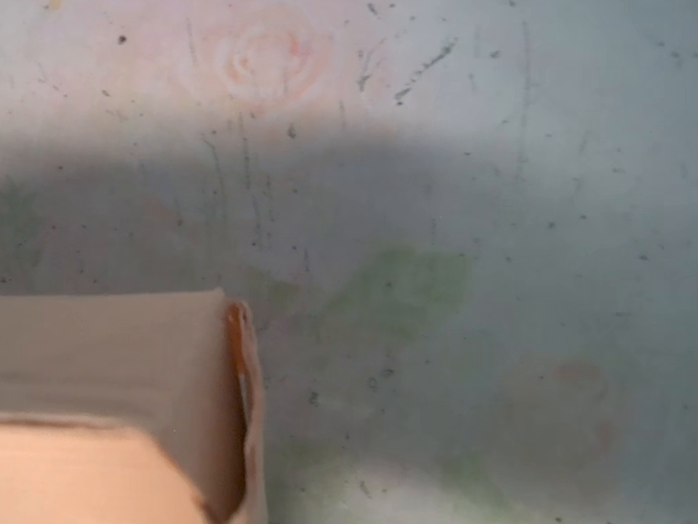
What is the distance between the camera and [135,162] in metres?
0.159

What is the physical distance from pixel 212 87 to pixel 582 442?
0.168m

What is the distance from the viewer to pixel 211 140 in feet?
0.533

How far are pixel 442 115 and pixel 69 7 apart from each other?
0.487 ft

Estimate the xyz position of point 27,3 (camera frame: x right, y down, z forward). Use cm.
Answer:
(-12.9, -9.8, 16.4)

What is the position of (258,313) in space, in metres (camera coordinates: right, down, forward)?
(-0.033, 0.018, 0.156)

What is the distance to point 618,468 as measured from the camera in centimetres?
16.0

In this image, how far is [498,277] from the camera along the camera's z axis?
0.164m

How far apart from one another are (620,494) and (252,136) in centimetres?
16.2

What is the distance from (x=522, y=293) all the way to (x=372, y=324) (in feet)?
0.161

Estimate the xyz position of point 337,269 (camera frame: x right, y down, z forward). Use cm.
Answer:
(-0.5, 0.3, 16.0)

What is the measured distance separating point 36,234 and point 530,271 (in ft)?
0.581

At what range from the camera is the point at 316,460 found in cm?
15.1

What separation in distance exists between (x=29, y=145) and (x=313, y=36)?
116 millimetres

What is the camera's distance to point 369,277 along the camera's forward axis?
0.528 ft

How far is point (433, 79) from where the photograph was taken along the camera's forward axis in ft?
0.562

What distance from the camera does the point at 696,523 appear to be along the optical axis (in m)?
0.160

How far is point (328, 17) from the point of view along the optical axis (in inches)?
6.75
